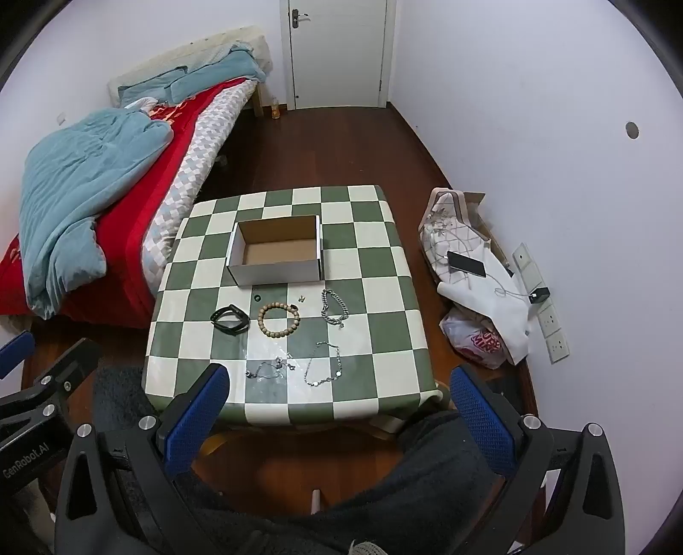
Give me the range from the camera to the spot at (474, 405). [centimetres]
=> In this image, the depth of the spot at (474, 405) is roughly 8 centimetres.
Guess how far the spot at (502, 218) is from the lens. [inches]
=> Seen from the camera, the spot at (502, 218) lies at a depth of 35 inches.
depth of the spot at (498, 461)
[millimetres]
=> From the lens, the spot at (498, 461) is about 61 millimetres away.
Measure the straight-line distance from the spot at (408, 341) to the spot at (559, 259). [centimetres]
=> Straight-line distance, the spot at (408, 341) to the spot at (559, 259): 61 centimetres.
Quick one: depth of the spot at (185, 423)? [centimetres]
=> From where the picture was taken, the spot at (185, 423) is about 7 centimetres away.
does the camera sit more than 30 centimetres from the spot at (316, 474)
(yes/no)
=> yes
